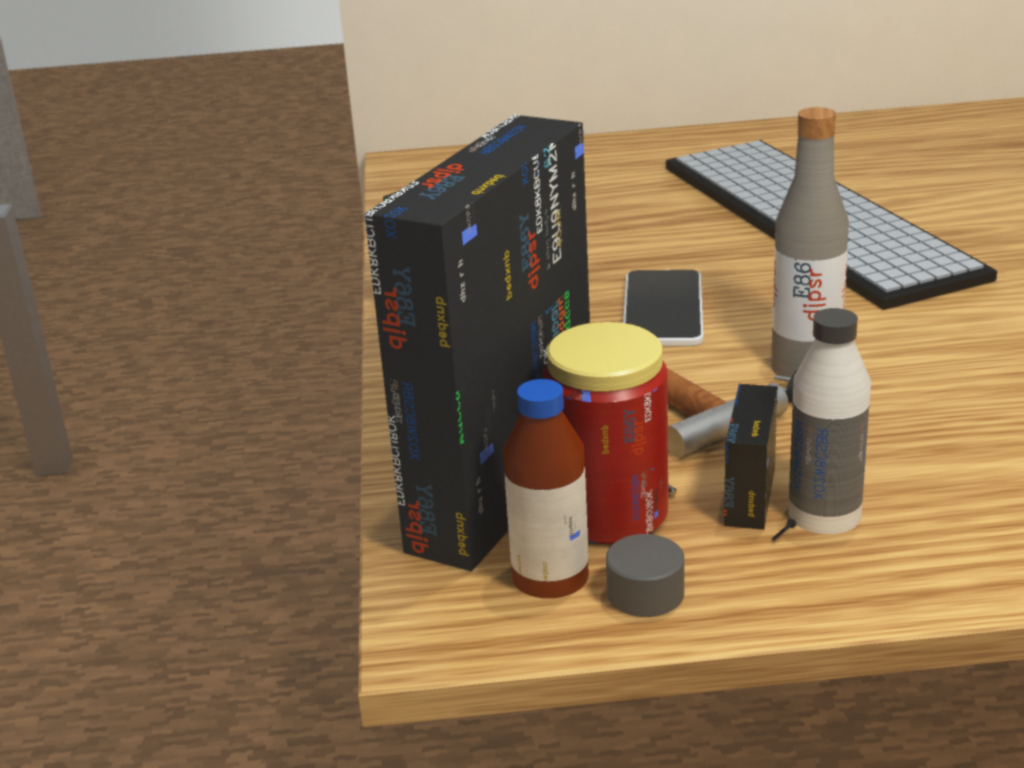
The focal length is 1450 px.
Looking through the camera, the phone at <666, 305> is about 54.3 in away.
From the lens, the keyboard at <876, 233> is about 58.1 in away.
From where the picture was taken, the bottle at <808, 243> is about 46.7 in away.
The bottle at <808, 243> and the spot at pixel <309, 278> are 101.5 in apart.
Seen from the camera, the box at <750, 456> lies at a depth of 40.7 in.
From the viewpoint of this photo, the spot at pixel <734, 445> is 40.6 in away.
